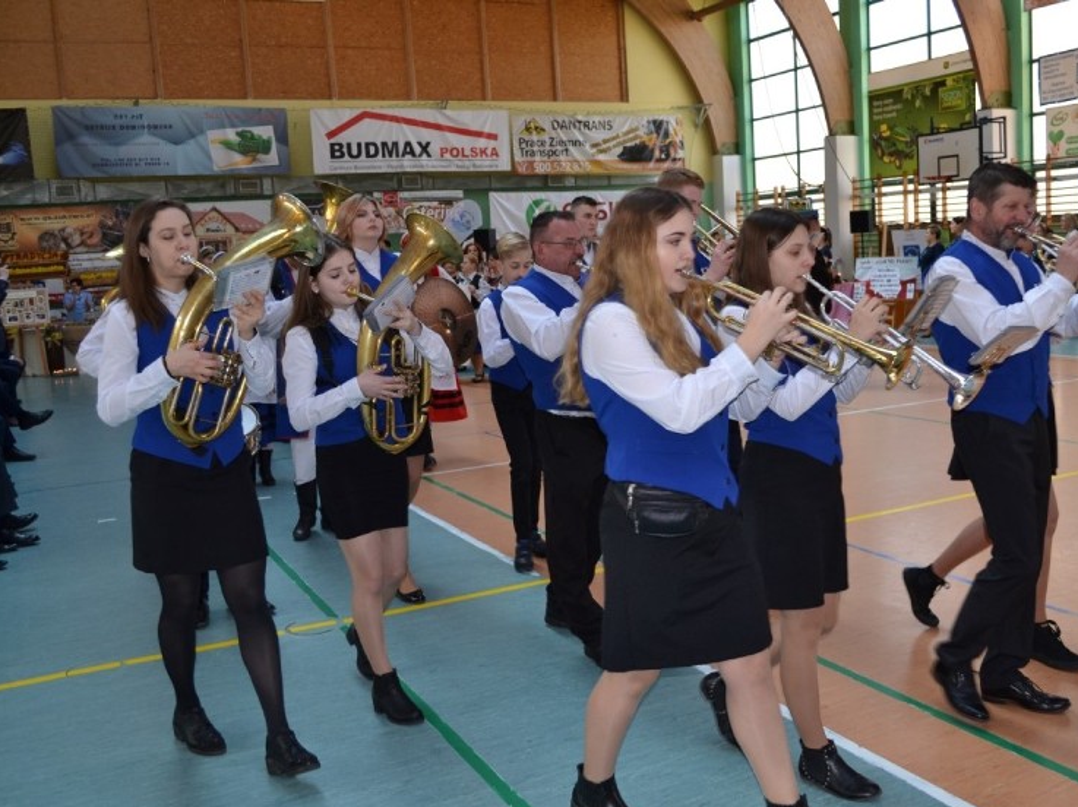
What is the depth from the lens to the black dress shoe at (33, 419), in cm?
1090.6
